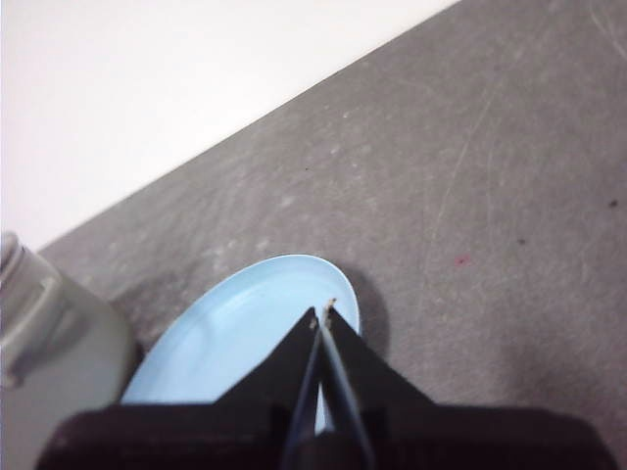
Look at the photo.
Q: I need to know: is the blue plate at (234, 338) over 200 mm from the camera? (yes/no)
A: yes
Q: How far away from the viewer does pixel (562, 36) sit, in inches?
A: 16.4 in from the camera.
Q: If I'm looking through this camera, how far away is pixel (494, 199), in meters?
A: 0.309 m, roughly.
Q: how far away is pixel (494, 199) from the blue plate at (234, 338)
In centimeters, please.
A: That's roughly 22.3 cm.
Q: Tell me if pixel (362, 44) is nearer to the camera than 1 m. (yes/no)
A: yes
